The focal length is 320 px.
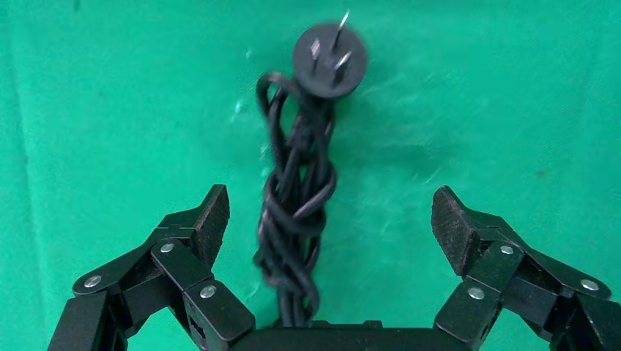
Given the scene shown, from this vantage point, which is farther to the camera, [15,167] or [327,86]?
[15,167]

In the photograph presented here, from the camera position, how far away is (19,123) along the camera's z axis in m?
0.208

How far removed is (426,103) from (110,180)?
20.8 centimetres

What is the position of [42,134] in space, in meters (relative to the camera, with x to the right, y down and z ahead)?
(-0.177, -0.029, 0.208)

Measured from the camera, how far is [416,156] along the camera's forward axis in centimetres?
19.2

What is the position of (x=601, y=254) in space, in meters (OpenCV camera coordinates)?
(0.181, 0.047, 0.198)

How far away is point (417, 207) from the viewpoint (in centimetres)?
20.0

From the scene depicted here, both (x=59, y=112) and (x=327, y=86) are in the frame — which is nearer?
(x=327, y=86)

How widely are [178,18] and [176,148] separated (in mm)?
77

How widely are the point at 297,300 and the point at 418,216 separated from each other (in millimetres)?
90

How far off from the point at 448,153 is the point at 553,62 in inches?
2.89

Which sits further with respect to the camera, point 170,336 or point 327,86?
point 170,336

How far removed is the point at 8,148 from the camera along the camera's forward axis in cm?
21.2

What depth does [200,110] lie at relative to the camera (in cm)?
19.6

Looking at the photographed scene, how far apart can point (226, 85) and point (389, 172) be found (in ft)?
0.367

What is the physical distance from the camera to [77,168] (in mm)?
212

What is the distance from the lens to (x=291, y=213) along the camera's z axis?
0.173 metres

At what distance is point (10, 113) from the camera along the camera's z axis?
0.677 feet

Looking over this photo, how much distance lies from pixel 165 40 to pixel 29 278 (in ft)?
0.675

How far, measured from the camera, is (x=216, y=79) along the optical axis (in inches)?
7.50

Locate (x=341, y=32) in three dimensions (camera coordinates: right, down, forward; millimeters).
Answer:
(14, -68, 146)
